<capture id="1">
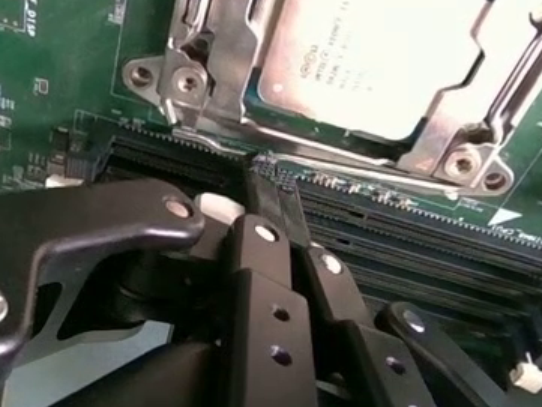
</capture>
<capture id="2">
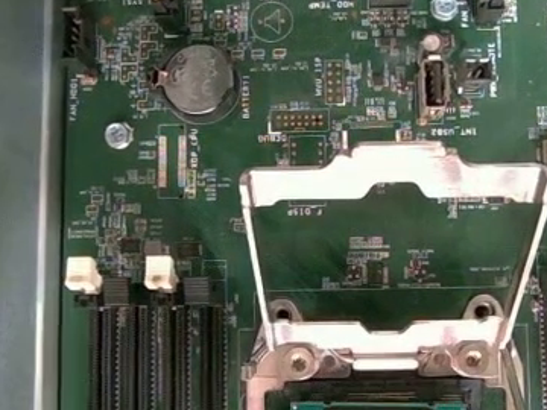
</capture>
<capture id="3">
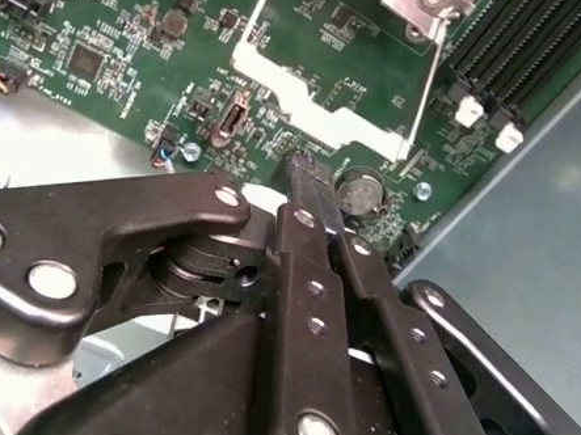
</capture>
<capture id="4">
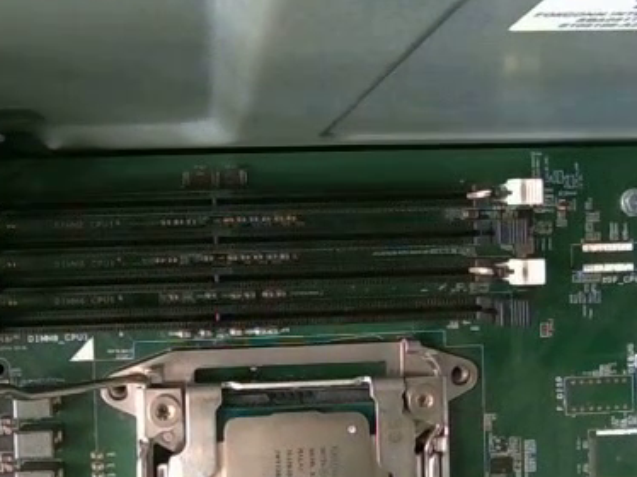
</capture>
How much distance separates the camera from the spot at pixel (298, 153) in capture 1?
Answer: 16 centimetres
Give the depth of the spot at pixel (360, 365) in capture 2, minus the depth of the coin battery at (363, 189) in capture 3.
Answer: -6 centimetres
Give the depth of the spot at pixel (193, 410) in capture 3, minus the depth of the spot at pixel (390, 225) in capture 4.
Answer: -12 centimetres
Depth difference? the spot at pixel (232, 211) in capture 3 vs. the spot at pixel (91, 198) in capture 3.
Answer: 2 centimetres
